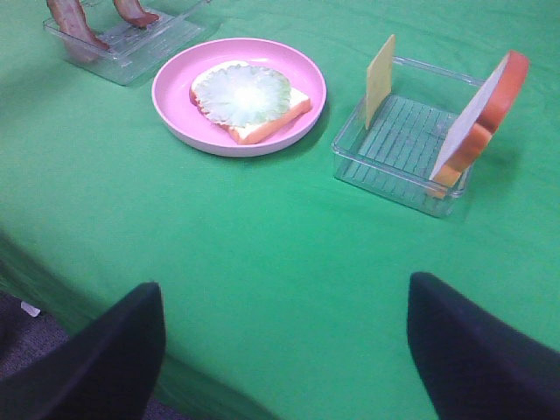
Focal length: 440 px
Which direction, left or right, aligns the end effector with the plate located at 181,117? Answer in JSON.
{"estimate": "left"}
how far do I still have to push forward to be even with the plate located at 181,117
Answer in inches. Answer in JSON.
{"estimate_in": 16.2}
